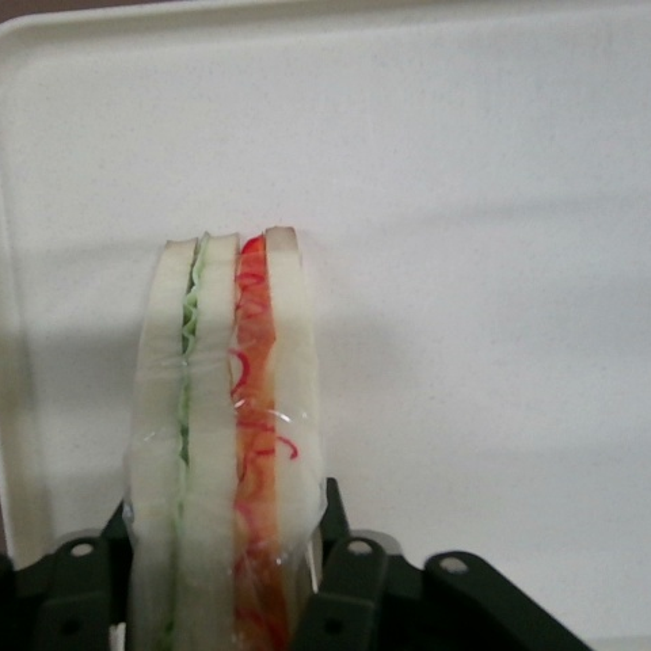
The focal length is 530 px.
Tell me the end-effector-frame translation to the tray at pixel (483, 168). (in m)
right by 0.088, up by 0.106 and forward by 0.046
